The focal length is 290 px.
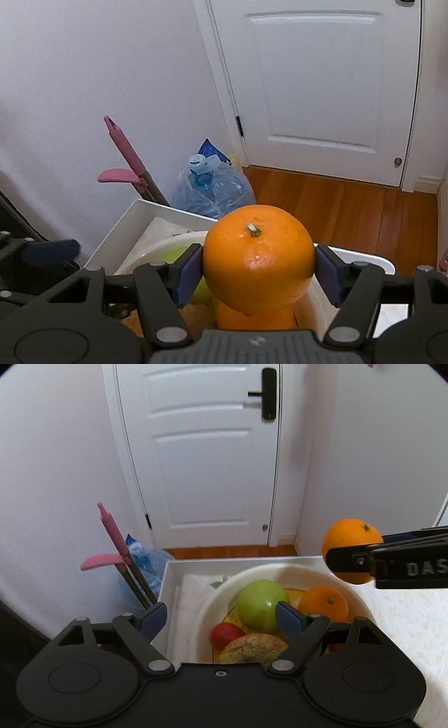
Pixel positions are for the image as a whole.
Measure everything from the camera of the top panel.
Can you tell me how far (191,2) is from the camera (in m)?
0.972

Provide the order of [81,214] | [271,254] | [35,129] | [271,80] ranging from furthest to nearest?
[271,80]
[81,214]
[35,129]
[271,254]

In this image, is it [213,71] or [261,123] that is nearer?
[213,71]

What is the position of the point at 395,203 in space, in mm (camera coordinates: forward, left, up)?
(1118, -741, -95)

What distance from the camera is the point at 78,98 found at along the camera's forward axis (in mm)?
691

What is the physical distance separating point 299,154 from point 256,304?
1259mm

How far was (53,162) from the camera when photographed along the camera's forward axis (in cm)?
65.9

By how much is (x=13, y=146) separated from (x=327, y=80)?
3.334 feet

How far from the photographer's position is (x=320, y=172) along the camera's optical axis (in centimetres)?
133.5

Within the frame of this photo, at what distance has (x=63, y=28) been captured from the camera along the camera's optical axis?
1.933 feet

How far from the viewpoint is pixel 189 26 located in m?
1.004

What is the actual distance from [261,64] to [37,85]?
31.76 inches

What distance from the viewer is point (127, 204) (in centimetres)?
92.0

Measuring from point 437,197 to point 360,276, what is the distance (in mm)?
1327

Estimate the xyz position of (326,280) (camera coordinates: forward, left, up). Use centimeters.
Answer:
(10.6, -3.9, -3.9)

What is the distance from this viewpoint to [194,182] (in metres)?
0.903

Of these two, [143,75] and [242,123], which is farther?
[242,123]
